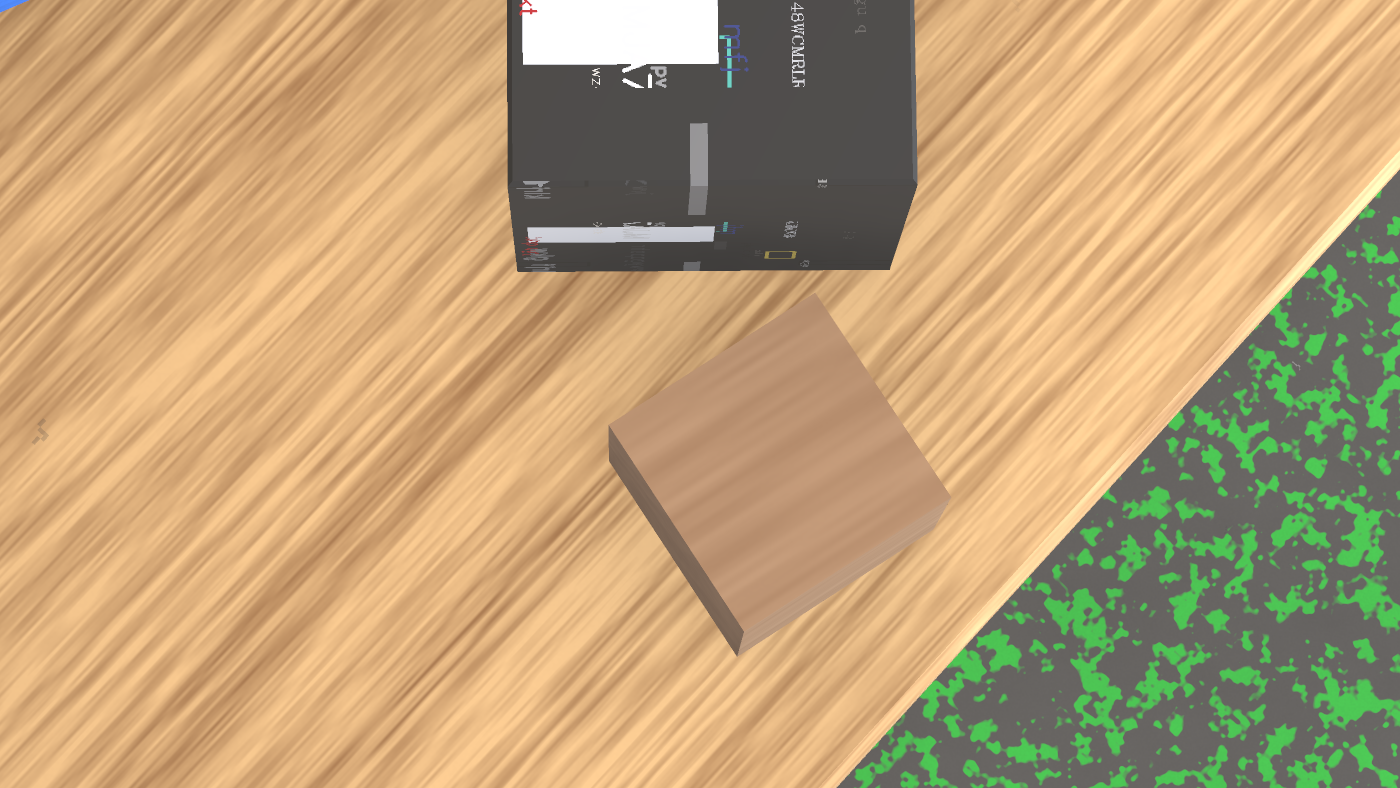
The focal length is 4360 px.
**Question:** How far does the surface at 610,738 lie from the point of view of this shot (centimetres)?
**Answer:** Close to 75.6 cm.

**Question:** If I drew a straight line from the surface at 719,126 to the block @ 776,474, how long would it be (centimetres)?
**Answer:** My estimate is 6.2 cm.

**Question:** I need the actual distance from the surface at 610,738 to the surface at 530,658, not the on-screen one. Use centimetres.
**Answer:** It comes to 2.0 cm.

